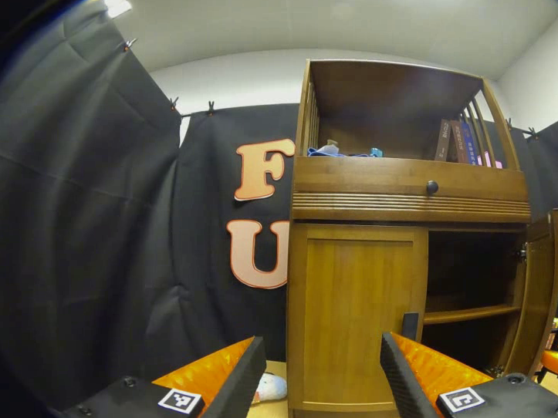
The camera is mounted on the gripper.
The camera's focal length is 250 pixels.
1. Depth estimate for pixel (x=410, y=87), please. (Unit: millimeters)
Its depth is about 677mm.
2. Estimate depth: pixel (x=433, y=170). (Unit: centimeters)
44.1cm.
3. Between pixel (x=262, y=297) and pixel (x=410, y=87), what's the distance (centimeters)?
My estimate is 109.4cm.
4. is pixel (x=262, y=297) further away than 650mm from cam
yes
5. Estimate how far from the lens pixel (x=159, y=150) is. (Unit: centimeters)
It's 104.7cm away.
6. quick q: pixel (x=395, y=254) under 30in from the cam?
yes
